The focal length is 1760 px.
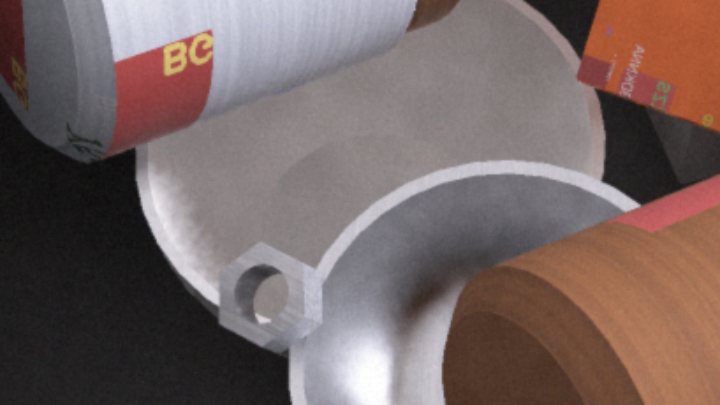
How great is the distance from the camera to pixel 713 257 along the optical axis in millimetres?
295

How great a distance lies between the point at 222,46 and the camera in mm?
381

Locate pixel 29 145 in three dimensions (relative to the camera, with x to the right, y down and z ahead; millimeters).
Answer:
(-95, -17, 505)

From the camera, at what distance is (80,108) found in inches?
14.85

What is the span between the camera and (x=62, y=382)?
46.3 cm

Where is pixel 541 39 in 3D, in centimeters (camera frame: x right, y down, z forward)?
(4.6, -4.2, 45.8)

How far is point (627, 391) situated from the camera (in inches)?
10.92

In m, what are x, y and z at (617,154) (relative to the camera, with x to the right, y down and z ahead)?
(0.071, -0.013, 0.492)

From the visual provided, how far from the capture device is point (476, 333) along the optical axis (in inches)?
11.91

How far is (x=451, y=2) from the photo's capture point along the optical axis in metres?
0.425

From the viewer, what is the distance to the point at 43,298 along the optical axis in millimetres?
477

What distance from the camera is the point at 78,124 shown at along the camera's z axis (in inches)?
15.05
